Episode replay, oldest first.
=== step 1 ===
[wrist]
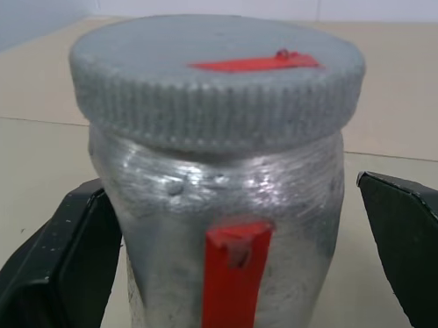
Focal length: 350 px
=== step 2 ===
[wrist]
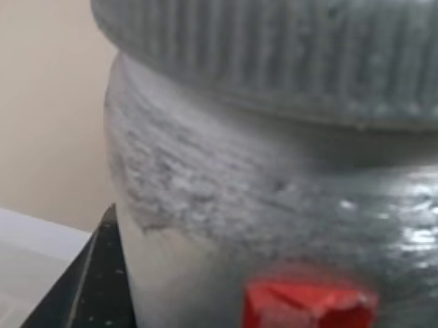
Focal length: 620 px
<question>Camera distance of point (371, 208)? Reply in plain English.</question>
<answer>The camera is 0.053 m from point (371, 208).</answer>
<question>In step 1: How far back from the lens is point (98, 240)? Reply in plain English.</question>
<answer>I'd estimate 0.073 m.</answer>
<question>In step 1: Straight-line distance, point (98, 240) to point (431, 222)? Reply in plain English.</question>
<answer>I get 0.068 m.</answer>
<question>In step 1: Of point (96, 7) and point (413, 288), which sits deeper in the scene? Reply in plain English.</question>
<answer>Point (96, 7), it's more distant.</answer>
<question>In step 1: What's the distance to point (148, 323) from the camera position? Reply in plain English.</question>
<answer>Maybe 0.072 m.</answer>
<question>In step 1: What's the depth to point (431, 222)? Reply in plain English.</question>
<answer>Depth: 0.069 m.</answer>
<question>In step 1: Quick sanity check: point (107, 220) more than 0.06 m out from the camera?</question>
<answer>Yes.</answer>
